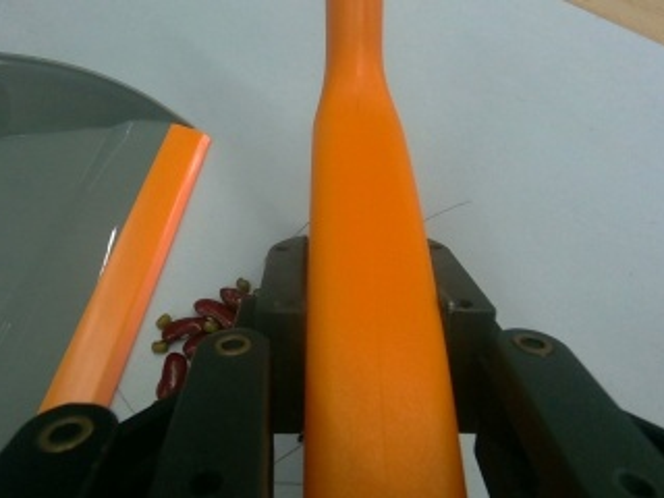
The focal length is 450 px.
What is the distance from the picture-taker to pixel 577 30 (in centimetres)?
24.6

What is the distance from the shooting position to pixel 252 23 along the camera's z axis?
9.26 inches

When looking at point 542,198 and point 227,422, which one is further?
point 542,198

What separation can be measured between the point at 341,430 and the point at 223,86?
0.18 meters

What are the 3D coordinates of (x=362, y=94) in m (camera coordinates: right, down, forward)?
(0.008, -0.043, 0.124)

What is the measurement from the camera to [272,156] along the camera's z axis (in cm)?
18.8

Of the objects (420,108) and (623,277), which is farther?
(420,108)

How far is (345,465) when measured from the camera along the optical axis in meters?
0.06

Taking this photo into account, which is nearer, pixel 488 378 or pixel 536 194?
pixel 488 378

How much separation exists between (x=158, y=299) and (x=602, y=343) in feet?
0.49

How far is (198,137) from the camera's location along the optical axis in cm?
18.7

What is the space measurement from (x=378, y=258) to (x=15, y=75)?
0.17 meters

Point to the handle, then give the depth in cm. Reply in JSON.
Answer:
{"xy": [364, 270], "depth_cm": 8.3}

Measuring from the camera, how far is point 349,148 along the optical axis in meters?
0.11

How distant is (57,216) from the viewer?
167 millimetres

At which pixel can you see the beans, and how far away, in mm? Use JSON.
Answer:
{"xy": [183, 330], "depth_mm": 144}

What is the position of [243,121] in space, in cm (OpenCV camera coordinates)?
(-3.9, -5.7, 19.8)

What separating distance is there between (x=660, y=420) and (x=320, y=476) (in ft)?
0.43

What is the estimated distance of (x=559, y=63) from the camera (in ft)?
0.76
